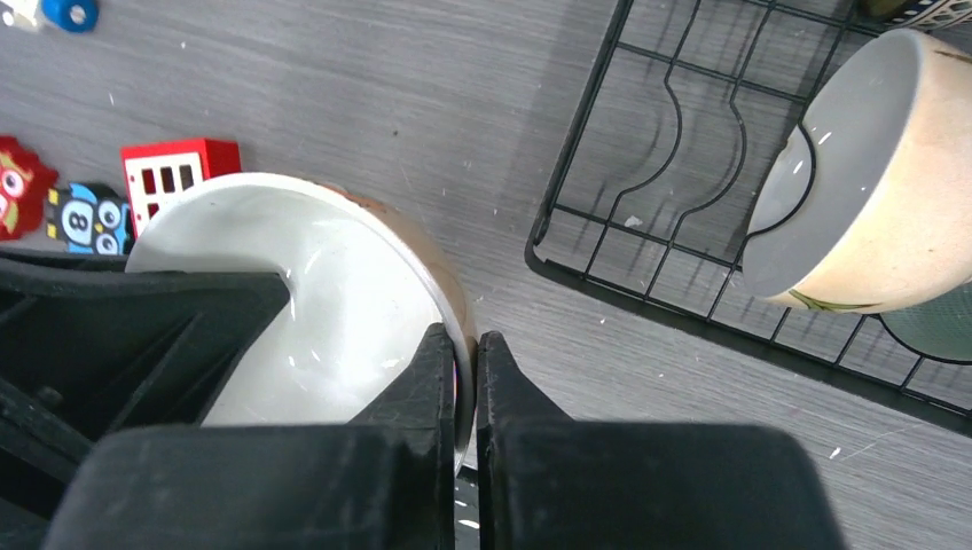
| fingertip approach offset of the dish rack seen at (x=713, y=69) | 182mm |
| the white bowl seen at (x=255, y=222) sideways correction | Left: 67mm |
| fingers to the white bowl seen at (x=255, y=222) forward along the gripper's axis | 31mm |
